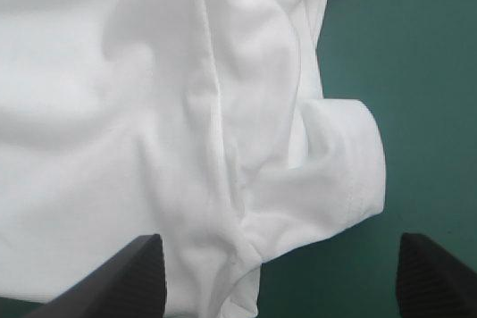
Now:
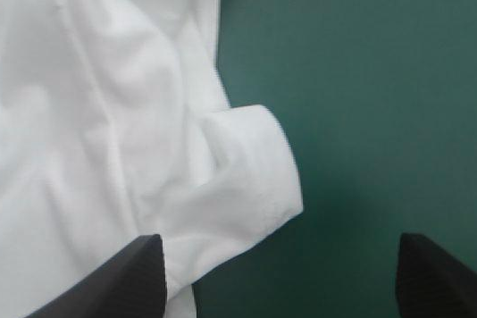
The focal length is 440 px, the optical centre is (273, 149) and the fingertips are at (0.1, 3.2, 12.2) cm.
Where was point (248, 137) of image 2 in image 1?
[347, 129]
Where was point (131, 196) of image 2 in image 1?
[230, 165]
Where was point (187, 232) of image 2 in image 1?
[273, 211]
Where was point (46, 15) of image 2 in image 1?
out of view
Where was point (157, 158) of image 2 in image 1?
[260, 134]
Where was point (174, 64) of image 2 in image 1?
[293, 46]
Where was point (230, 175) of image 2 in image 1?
[329, 163]
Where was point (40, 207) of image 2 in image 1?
[129, 160]
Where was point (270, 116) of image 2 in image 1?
[368, 113]
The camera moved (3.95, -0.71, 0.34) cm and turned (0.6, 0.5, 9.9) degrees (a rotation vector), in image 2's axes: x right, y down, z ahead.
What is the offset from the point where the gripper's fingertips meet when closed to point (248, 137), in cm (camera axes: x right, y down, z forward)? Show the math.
Same point in image 1: (347, 129)
Lens distortion: small
Without the rotation = (347, 129) rotated by (-0.6, -0.5, -9.9) degrees = (339, 122)
Shift in x = 339 - 248 = 91 px
Pixels from centre = 339 - 273 = 66 px
Depth = (focal length · move right - pixels from centre · move ahead) / shift = (440 · 3.95 - 66 · 0.34) / 91 = (1738 - 22.44) / 91 = 1715.56 / 91 = 18.9 cm
Right of the camera = (x - centre x) · depth / focal length = (248 - 273) · 18.9 / 440 = -1.1 cm
Down from the camera = (y - centre y) · depth / focal length = (137 - 149) · 18.9 / 440 = -0.5 cm
From the fingertips = (right, down, depth) - fingertips = (-1.1, -0.5, 18.9) - (0.1, 3.2, 12.2) = (-1.2, -3.7, 6.7) cm
Would closing now pinch that exact spot? no
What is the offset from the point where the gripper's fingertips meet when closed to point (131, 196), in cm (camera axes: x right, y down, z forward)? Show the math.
Same point in image 1: (230, 165)
Lens distortion: small
Without the rotation = (230, 165) rotated by (-0.6, -0.5, -9.9) degrees = (230, 177)
Shift in x = 230 - 131 = 99 px
Pixels from centre = 230 - 273 = -43 px
Depth = (focal length · move right - pixels from centre · move ahead) / shift = (440 · 3.95 - (-43) · 0.34) / 99 = (1738 - (-14.62)) / 99 = 1752.62 / 99 = 17.7 cm
Right of the camera = (x - centre x) · depth / focal length = (131 - 273) · 17.7 / 440 = -5.7 cm
Down from the camera = (y - centre y) · depth / focal length = (196 - 149) · 17.7 / 440 = 1.9 cm
From the fingertips = (right, down, depth) - fingertips = (-5.7, 1.9, 17.7) - (0.1, 3.2, 12.2) = (-5.8, -1.3, 5.5) cm
Would closing now pinch that exact spot? no
